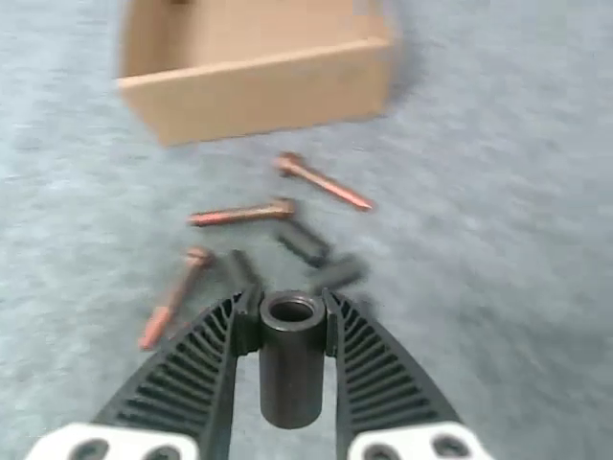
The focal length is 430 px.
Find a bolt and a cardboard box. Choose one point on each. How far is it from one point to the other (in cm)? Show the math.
Bolt: at (290, 163), depth ≈ 31.3 cm
Cardboard box: at (214, 69), depth ≈ 28.4 cm
Difference across the image ≈ 7.4 cm
Depth difference = 31.3 - 28.4 = 2.9 cm
Straight-line distance = sqrt(difference across the image^2 + depth difference^2) = sqrt(7.4^2 + 2.9^2) = 7.9 cm
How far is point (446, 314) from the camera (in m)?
0.26
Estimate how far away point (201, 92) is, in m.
0.30
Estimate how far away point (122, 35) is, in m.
0.33
